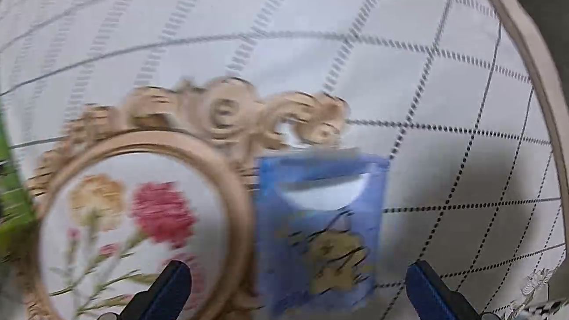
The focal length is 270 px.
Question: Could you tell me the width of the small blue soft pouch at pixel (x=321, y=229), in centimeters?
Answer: 7.0 centimetres.

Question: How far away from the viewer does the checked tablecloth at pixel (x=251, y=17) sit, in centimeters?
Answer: 13.2 centimetres.

